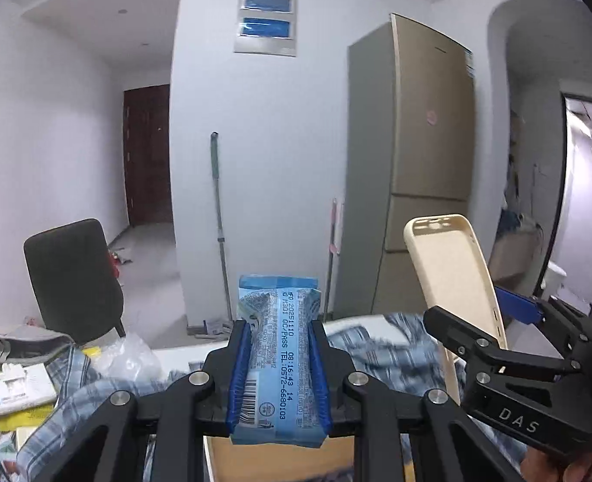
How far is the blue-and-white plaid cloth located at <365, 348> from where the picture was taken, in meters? 0.471
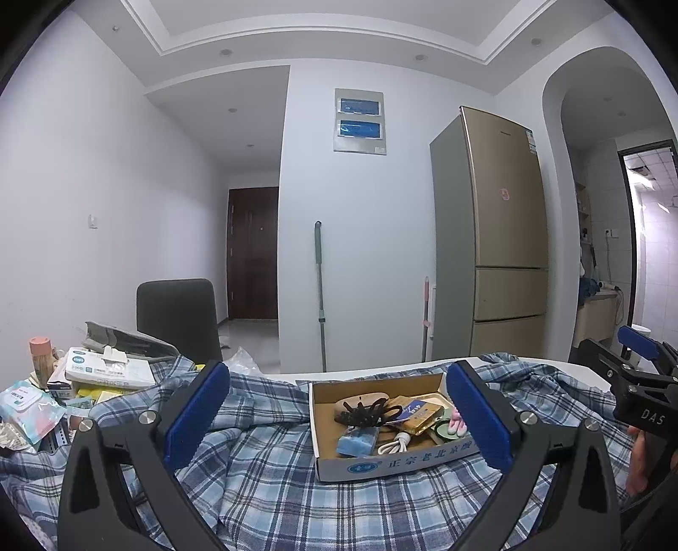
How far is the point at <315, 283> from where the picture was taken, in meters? 1.472
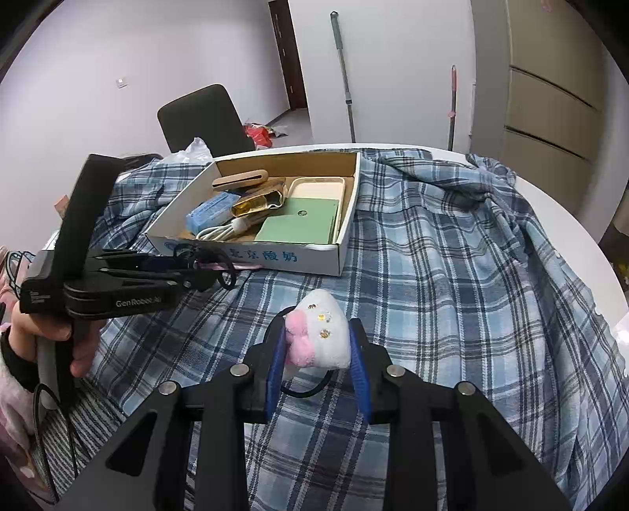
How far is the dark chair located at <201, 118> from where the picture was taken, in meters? 0.858
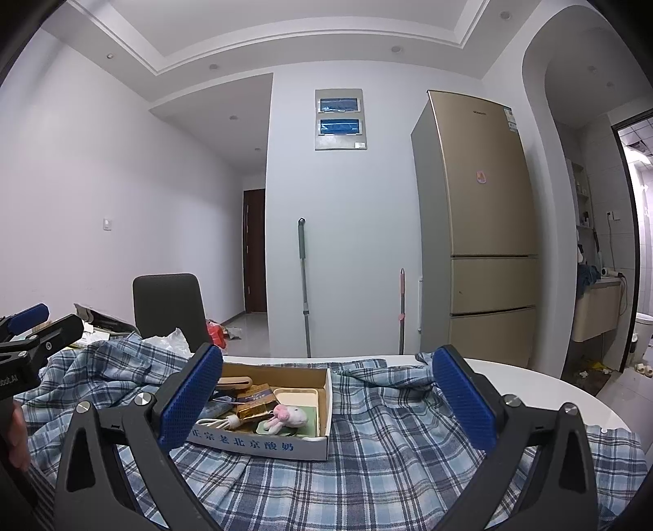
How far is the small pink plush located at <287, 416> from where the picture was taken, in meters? 0.245
